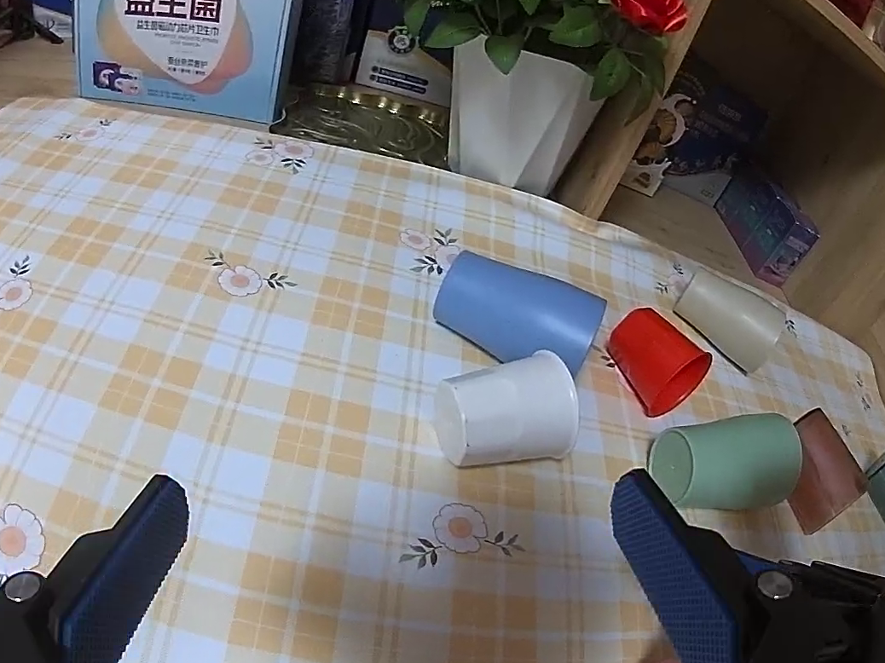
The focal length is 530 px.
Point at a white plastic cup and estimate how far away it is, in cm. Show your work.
Location: (511, 411)
Opposite edges: (501, 365), (510, 462)
Apparent size = √((510 - 501)² + (462 - 365)²) = 97 px
Actual size ≈ 5.3 cm
Depth = focal length · actual size / apparent size = 530 · 5.3 / 97 = 29.0 cm
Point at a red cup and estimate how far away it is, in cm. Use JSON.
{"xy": [662, 364], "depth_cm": 33.4}
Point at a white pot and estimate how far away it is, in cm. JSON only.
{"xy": [520, 126], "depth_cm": 45.6}
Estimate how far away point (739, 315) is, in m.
0.409
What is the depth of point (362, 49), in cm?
65.3
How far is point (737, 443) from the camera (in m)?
0.283
